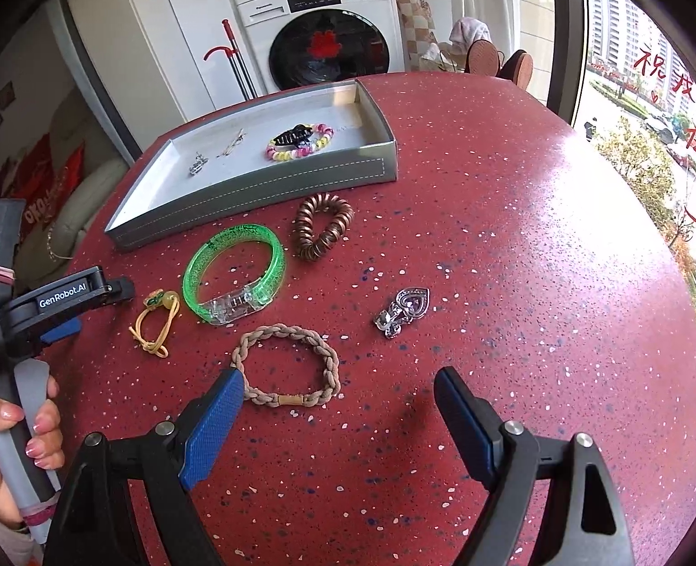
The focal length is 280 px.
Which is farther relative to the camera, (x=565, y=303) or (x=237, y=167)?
(x=237, y=167)

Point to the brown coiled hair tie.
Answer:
(323, 225)

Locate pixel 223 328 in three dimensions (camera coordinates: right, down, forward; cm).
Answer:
(-7.8, 2.8, 16.1)

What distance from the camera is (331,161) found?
19.2 cm

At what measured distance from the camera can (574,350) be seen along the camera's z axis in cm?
11.8

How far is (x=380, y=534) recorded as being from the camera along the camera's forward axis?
87 mm

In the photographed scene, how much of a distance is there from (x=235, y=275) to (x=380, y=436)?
0.140 metres

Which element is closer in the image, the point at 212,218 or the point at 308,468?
the point at 308,468

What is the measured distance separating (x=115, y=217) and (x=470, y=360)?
34.7cm

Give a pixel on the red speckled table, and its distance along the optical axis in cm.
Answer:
[503, 223], 17.4 cm

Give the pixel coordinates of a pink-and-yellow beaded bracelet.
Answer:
[300, 153]

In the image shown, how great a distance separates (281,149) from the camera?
0.868 ft

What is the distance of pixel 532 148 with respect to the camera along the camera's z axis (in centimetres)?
22.6

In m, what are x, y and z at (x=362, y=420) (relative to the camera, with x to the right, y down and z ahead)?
(0.007, 0.065, 0.121)

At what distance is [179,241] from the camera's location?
22.1 centimetres

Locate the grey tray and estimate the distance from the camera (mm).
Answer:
(254,192), 206 mm

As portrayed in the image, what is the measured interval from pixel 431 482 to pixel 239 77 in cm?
116.3

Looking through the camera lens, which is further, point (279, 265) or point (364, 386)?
point (279, 265)

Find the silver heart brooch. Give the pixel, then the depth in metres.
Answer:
(404, 312), 0.143 metres

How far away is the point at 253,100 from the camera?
433 mm

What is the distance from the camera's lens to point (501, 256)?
160 mm

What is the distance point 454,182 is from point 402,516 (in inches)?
8.94

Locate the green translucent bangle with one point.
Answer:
(234, 273)
